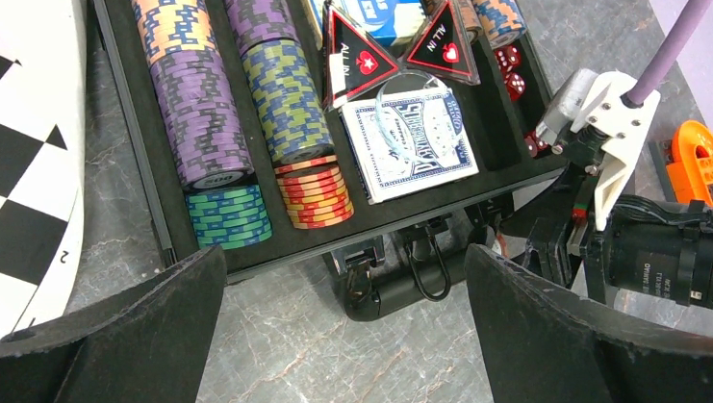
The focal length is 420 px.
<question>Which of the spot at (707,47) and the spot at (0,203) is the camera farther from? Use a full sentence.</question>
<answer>In terms of distance to the camera, between the spot at (707,47) and the spot at (0,203) the larger belongs to the spot at (707,47).</answer>
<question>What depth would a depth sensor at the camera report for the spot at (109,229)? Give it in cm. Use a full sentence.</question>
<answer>Relative to the camera, the spot at (109,229) sits at a depth of 24.2 centimetres.</answer>
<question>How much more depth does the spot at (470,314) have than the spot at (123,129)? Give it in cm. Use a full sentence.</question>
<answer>The spot at (470,314) sits deeper in the scene than the spot at (123,129), by 8.0 centimetres.</answer>
